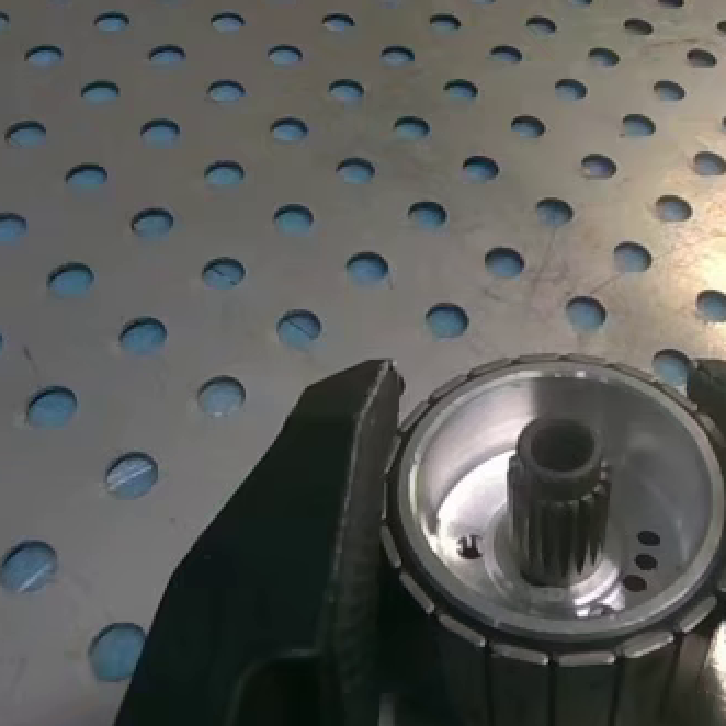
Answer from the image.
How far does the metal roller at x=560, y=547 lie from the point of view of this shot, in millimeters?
90 mm, roughly.
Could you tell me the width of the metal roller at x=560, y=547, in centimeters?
My estimate is 3.3 cm.
